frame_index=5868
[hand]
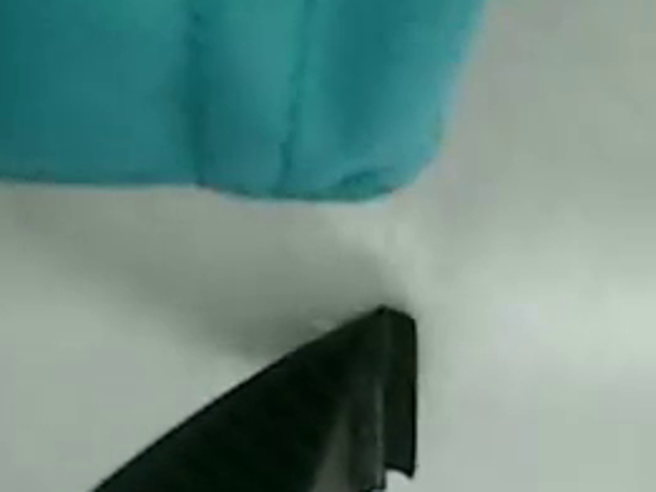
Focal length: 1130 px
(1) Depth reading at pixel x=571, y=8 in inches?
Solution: Roughly 4 inches.
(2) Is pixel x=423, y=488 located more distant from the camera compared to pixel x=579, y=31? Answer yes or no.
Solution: Yes.
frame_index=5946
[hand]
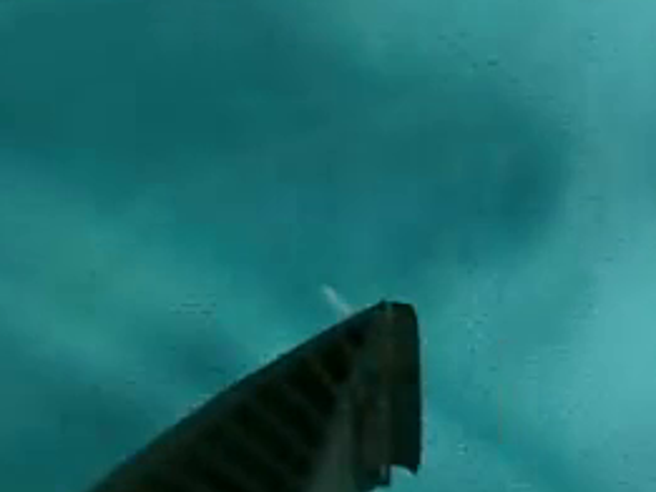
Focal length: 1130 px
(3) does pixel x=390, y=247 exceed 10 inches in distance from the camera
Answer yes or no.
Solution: No.
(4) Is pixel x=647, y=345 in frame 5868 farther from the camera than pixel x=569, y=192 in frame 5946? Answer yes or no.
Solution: No.
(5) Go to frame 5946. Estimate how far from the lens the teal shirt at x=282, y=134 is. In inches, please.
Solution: Roughly 7 inches.
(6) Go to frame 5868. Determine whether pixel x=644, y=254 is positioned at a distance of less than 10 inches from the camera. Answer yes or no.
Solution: Yes.
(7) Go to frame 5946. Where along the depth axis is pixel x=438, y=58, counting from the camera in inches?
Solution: Roughly 6 inches.
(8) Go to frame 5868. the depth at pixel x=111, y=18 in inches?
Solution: Roughly 4 inches.
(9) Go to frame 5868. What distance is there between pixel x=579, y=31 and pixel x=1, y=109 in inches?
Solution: Roughly 2 inches.
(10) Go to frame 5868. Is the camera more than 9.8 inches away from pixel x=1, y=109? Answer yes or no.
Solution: No.
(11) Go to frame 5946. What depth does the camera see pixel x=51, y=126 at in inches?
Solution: Roughly 7 inches.
